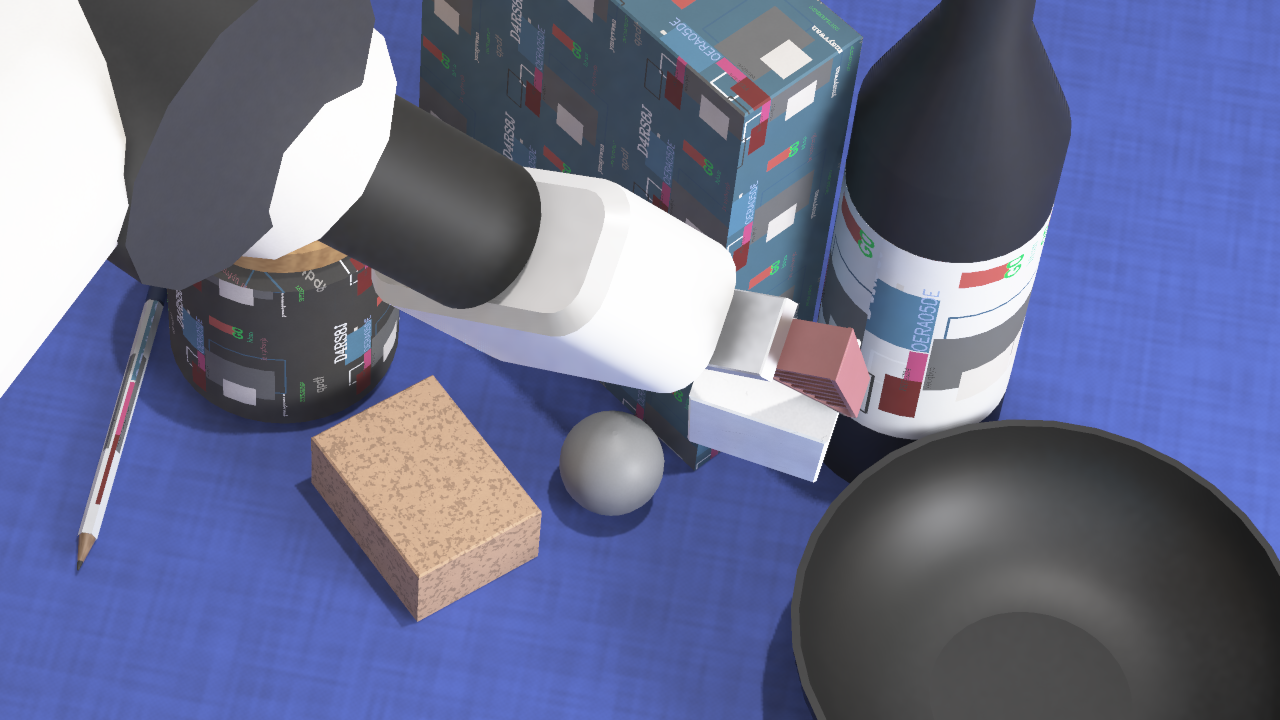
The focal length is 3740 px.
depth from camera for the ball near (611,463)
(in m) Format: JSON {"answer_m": 1.40}
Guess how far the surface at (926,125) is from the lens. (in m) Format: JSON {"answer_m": 1.28}
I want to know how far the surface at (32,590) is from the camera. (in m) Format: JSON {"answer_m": 1.39}
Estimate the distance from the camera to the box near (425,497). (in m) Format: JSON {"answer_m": 1.39}
